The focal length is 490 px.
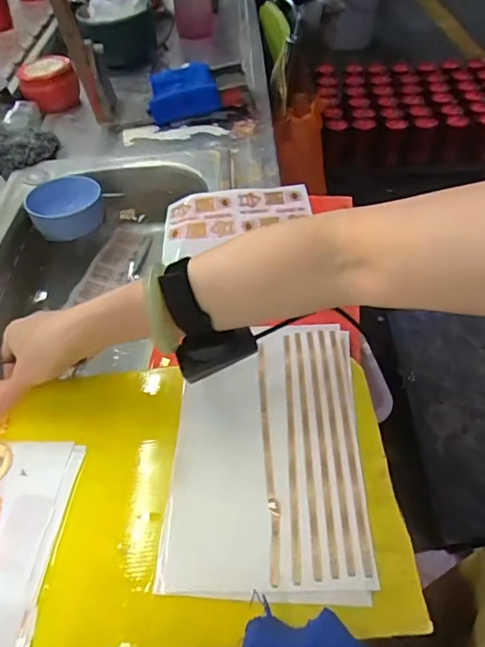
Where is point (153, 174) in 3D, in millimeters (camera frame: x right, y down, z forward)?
(-143, -241, 794)

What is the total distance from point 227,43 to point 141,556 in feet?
4.04

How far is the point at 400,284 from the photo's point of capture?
317 mm

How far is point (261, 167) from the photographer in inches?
29.91

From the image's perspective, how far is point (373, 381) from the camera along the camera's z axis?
0.95 m

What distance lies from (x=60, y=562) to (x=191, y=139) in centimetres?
67.1

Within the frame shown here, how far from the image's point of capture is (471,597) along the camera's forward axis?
437 mm

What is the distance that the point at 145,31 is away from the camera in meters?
1.05

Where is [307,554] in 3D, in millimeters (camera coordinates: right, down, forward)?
(49, 173, 369)

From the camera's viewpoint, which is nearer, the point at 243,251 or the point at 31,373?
the point at 243,251

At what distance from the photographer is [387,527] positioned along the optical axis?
1.221 ft

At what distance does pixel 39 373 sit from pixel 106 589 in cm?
17.9

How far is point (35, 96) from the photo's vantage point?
936 mm

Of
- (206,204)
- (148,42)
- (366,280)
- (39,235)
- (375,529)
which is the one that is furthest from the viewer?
(148,42)

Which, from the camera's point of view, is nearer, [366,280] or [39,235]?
[366,280]

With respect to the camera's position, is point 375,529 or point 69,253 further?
point 69,253

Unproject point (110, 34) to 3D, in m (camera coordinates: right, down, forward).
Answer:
(-0.269, -0.592, 1.010)

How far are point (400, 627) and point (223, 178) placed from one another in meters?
0.59

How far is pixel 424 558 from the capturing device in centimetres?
52.1

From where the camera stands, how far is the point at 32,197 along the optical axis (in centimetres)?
74.9

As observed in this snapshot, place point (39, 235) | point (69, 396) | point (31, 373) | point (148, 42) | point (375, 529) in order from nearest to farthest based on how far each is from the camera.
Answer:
point (375, 529) → point (31, 373) → point (69, 396) → point (39, 235) → point (148, 42)

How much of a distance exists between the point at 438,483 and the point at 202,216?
0.78m

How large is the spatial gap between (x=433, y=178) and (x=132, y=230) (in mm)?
1758
